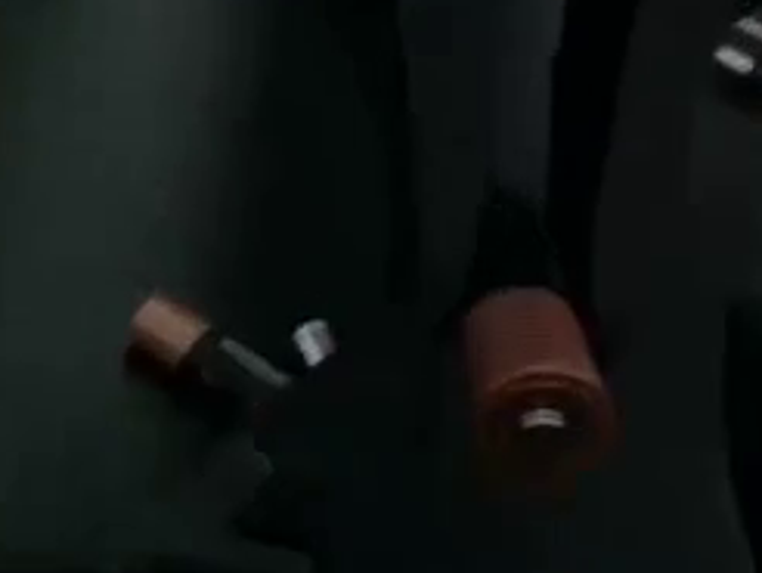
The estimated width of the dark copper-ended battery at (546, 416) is 1.2 cm.
